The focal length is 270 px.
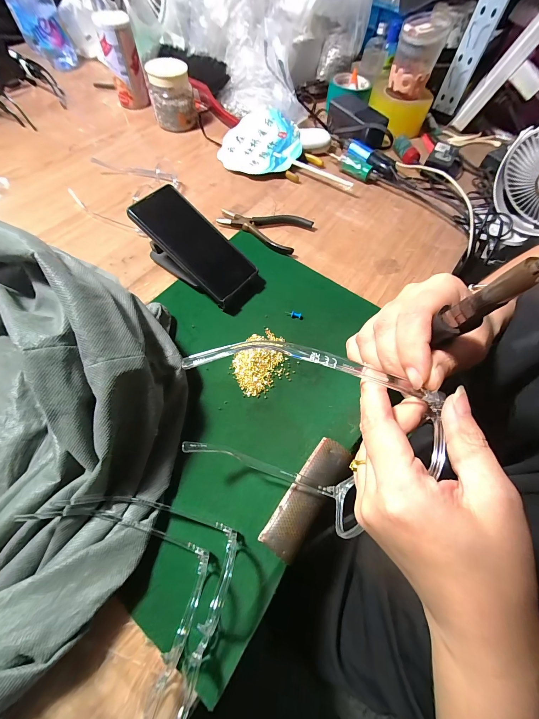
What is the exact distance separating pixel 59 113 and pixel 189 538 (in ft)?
2.781

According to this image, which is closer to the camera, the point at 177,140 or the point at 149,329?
the point at 149,329

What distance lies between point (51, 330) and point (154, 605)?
24.5 centimetres

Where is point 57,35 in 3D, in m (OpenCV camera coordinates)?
(-0.467, -0.712, 0.625)

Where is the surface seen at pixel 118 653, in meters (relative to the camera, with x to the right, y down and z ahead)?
(-0.121, 0.236, 0.214)

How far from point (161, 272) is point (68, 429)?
256 millimetres

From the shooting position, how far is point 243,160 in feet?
1.693

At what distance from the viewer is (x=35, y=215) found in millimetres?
442

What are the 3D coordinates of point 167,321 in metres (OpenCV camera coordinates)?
(-0.127, -0.047, 0.343)

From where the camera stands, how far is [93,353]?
211mm

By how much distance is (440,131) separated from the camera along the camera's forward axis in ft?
1.980

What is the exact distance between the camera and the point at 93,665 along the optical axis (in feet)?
0.688

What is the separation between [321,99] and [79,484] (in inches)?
33.36

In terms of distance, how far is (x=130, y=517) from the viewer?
0.236 metres

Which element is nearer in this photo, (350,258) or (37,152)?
(350,258)

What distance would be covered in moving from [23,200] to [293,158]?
45.8 cm

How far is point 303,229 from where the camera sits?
1.461ft

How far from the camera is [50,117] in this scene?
1.935 feet

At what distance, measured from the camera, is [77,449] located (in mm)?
218

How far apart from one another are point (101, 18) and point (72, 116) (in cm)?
17.1

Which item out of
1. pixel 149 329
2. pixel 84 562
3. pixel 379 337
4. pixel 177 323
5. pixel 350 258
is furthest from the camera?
pixel 350 258

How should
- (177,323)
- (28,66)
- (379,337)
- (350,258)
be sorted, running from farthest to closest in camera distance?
(28,66), (350,258), (177,323), (379,337)

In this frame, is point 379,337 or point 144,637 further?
point 144,637
